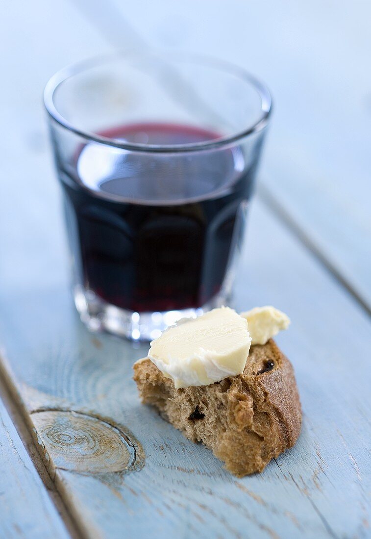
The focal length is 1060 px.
Q: Which of the bread slice and the spot at pixel (360, 322) is at the front, depth-wise? Reply in plain English.
A: That's the bread slice.
Q: If I drew a straight line from the clear glass tumbler near (154, 183) to the bread slice near (232, 408), how long would it be? No need to be exact. Reply in plain English.
A: Best guess: 3 inches.
Q: Tell me how far into the scene the spot at pixel (109, 268) sits, measured from the camera. No need to be exact. Reply in plain English.
A: That's 14 inches.
